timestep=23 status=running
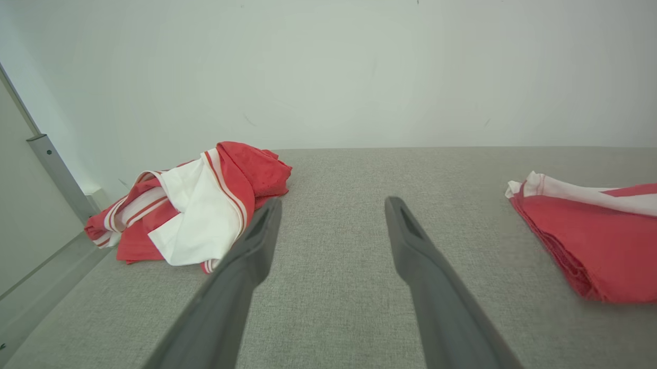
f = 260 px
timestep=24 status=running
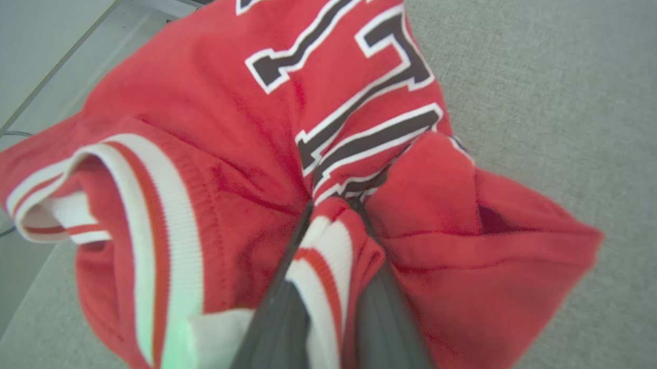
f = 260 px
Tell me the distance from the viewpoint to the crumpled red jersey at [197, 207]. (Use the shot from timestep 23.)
Approx. 0.258 m.

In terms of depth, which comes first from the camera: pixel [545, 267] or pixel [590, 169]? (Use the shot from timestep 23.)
Pixel [545, 267].

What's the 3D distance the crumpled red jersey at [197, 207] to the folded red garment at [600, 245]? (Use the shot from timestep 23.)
Approx. 0.381 m.

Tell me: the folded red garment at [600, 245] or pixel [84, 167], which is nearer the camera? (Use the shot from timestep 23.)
The folded red garment at [600, 245].

